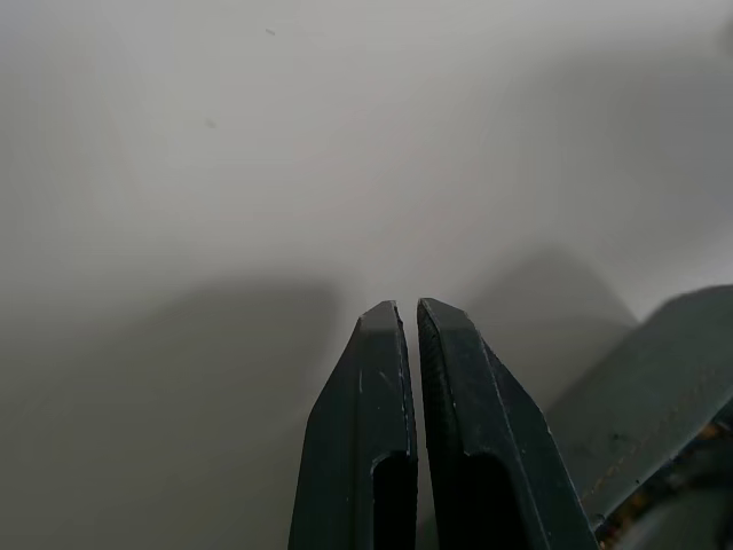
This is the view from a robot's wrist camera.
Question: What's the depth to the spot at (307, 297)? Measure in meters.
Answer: 0.116

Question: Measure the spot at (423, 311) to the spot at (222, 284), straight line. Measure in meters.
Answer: 0.051

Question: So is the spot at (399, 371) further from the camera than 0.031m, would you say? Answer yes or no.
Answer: Yes.

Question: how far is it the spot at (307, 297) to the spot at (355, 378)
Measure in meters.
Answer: 0.049

